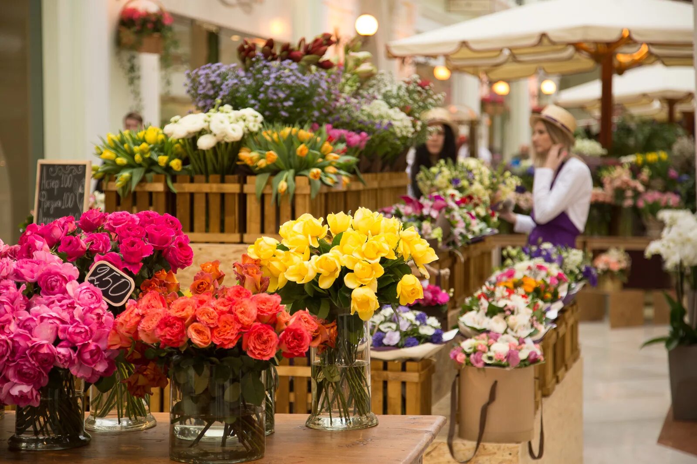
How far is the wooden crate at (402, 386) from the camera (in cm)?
311.1
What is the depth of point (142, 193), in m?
3.53
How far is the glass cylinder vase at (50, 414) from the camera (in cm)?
179.3
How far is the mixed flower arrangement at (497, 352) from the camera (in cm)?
308.6
